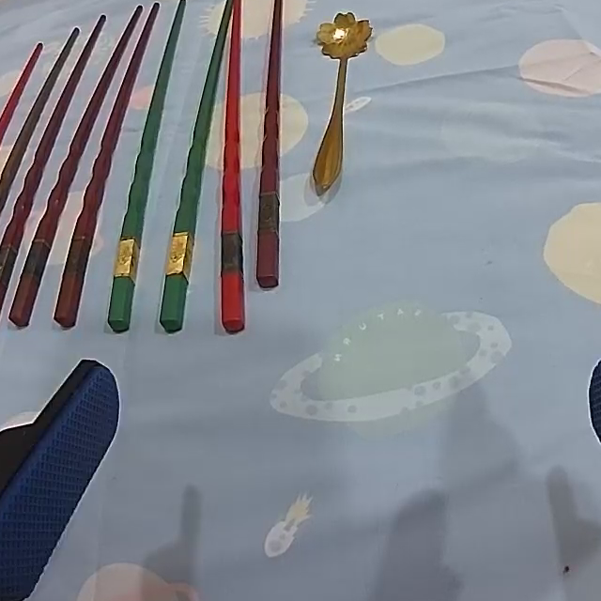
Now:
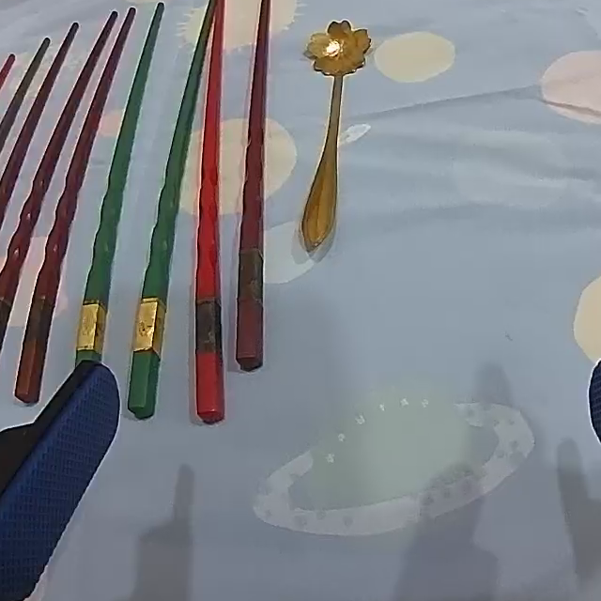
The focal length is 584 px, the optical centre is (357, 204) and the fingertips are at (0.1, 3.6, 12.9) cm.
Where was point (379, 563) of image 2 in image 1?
[378, 447]
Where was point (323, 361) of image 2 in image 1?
[331, 280]
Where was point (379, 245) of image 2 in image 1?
[379, 191]
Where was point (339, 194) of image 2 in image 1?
[344, 151]
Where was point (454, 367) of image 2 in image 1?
[442, 285]
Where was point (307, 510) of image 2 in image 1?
[317, 401]
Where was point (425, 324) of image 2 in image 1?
[418, 251]
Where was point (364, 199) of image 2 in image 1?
[366, 154]
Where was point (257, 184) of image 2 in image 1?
[274, 144]
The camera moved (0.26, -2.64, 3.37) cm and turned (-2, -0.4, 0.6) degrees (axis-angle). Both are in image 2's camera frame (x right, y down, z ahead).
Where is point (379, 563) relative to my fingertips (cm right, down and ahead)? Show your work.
Same point in image 1: (378, 447)
Lens distortion: too large to triangulate
Depth by eye ≈ 12.7 cm
Right of the camera ≈ 0.6 cm
Down from the camera ≈ 9.1 cm
Offset = (right, down, depth) − fingertips = (0.6, 9.1, 12.7) − (0.1, 3.6, 12.9) = (0.5, 5.5, -0.2) cm
Between the fingers? no
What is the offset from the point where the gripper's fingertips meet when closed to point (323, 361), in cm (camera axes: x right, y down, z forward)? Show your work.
Same point in image 1: (331, 280)
Lens distortion: small
Corrected for the turn = (331, 280) rotated by (2, 0.4, -0.6) degrees = (336, 260)
Shift in y = 260 − 361 = -101 px
Pixels from centre = 260 − 204 = 56 px
Depth = (focal length × move down − pixels from centre × move ahead) ÷ shift = (584 × (-2.64) − 56 × 3.37) ÷ (-101) = (-1541.76 − 188.72) ÷ (-101) = -1730.48 ÷ (-101) = 17.1 cm
Right of the camera = (x − centre x) × depth ÷ focal length = (323 − 357) × 17.1 ÷ 584 = -1.0 cm
Down from the camera = (y − centre y) × depth ÷ focal length = (361 − 204) × 17.1 ÷ 584 = 4.6 cm
Offset = (right, down, depth) − fingertips = (-1.0, 4.6, 17.1) − (0.1, 3.6, 12.9) = (-1.1, 1.0, 4.2) cm
Between the fingers? no
